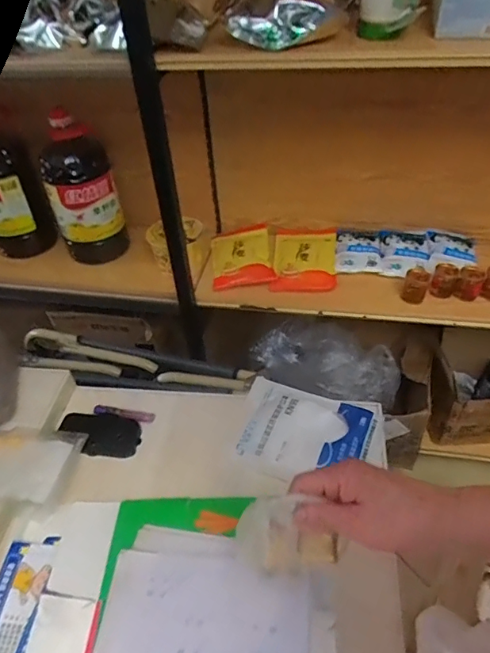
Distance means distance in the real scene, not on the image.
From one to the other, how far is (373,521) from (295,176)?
3.241 feet

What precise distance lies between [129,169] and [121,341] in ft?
1.514

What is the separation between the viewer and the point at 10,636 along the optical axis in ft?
1.515

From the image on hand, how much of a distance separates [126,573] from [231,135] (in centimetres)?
92.9

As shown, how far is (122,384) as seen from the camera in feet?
3.328

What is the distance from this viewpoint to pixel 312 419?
0.613 metres

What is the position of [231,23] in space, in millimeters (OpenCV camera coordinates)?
(-22, -471, 748)

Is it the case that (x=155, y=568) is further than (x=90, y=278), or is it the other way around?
(x=90, y=278)

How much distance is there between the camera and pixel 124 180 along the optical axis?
3.901ft

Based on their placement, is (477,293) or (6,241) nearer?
(477,293)

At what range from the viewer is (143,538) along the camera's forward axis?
0.506m

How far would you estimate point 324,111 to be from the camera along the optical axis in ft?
3.108

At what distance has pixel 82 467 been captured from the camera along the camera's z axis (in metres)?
0.600

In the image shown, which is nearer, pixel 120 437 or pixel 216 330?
pixel 120 437

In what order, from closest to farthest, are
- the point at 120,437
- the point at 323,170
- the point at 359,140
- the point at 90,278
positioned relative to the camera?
the point at 120,437 < the point at 359,140 < the point at 323,170 < the point at 90,278

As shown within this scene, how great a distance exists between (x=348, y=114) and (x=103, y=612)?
0.900 meters

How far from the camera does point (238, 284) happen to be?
43.84 inches

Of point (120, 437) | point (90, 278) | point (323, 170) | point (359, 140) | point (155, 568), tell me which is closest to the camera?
point (155, 568)

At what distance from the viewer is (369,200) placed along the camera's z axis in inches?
49.20

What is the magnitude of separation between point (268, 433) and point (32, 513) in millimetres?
279

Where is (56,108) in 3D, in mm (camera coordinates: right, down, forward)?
(-432, -501, 1105)

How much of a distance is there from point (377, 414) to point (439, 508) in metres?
0.274

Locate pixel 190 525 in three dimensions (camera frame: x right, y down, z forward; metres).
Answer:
(-0.060, 0.219, 0.527)
